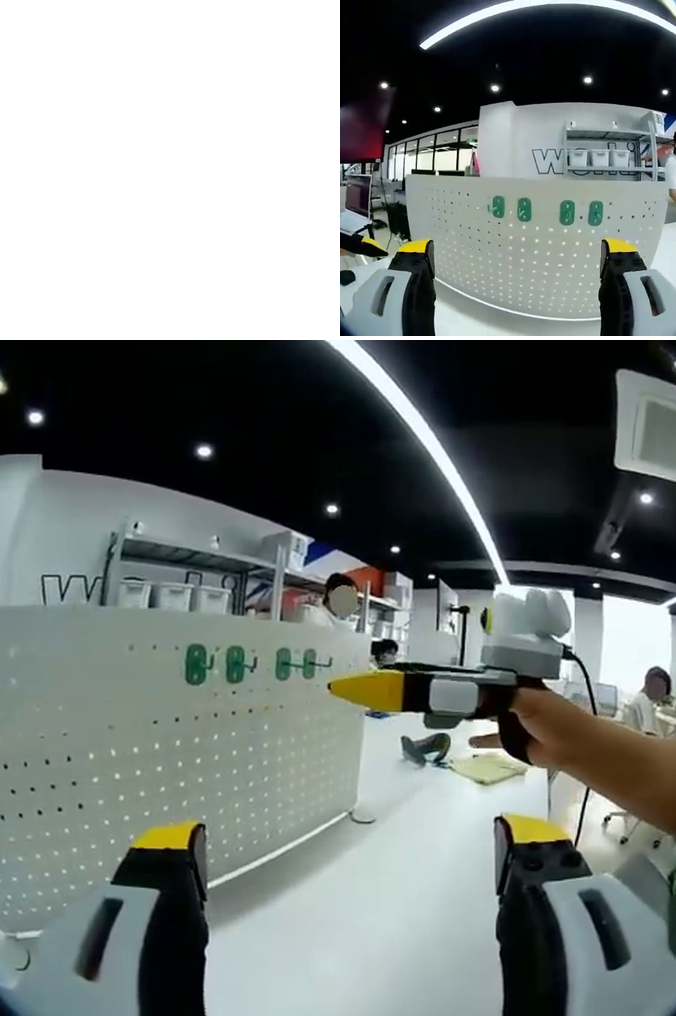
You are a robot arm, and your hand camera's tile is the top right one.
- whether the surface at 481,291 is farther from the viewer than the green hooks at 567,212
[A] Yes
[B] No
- A
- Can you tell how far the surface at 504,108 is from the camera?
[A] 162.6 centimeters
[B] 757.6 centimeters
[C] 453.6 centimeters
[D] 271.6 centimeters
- D
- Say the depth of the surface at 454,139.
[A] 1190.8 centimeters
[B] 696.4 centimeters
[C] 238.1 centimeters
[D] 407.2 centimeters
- D
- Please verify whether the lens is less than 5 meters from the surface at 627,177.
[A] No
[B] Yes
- B
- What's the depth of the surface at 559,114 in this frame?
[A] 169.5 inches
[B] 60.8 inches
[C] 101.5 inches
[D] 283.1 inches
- C
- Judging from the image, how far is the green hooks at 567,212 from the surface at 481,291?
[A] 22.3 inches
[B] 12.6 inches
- B
